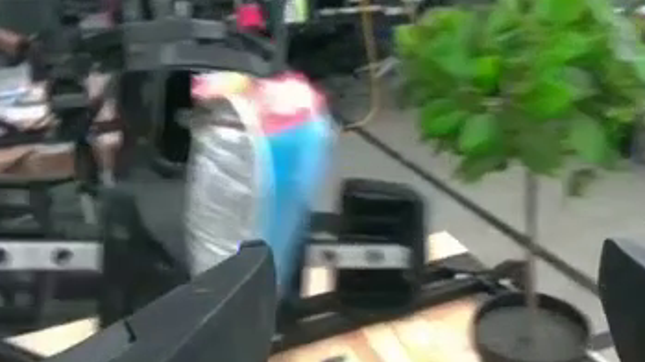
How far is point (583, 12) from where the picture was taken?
45.0 centimetres

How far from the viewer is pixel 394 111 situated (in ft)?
15.647

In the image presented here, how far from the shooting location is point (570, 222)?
2.764 meters

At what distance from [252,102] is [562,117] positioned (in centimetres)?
34.9

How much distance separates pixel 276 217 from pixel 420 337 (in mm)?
642

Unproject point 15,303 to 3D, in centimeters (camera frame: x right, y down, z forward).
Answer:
(-11.4, 4.6, 24.3)

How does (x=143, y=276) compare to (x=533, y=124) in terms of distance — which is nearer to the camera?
(x=143, y=276)

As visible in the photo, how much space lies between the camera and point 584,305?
2.157 m

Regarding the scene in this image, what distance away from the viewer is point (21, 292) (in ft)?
0.793

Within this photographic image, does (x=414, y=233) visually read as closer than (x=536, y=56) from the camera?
Yes

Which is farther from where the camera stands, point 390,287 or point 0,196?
point 390,287

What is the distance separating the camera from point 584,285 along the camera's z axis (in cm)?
227.5

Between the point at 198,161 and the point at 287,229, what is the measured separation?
2.7cm

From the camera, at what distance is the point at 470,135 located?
429 millimetres

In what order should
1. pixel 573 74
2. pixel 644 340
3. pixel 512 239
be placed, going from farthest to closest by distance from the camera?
pixel 512 239
pixel 573 74
pixel 644 340

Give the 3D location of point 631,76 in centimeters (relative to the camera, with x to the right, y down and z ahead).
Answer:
(24.1, -8.2, 44.4)

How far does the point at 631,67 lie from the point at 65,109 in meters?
1.342

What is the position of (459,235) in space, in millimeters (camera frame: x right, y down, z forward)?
(648, 256, 2800)

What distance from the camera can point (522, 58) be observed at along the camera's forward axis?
0.429 m

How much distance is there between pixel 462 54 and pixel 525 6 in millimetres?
90

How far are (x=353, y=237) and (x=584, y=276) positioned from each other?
2336 mm

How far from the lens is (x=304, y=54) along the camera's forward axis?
198.35 inches

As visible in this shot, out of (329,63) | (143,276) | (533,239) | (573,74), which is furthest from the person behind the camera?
(329,63)
